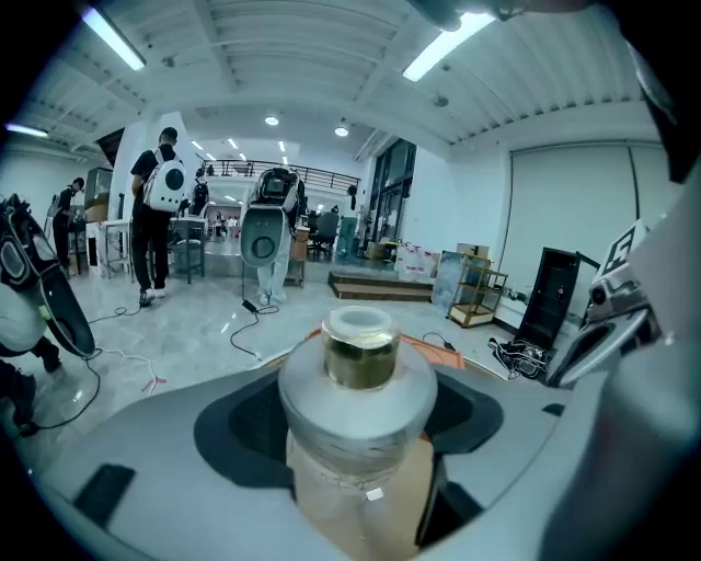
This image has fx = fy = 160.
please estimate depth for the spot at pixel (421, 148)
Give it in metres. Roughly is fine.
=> 3.2
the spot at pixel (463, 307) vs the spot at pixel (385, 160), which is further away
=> spot at pixel (385, 160)
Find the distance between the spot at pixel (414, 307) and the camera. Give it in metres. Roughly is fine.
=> 2.1
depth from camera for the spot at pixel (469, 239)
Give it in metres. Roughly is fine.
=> 2.2
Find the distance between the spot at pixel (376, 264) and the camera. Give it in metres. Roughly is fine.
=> 3.3
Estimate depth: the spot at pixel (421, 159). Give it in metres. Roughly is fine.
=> 3.3
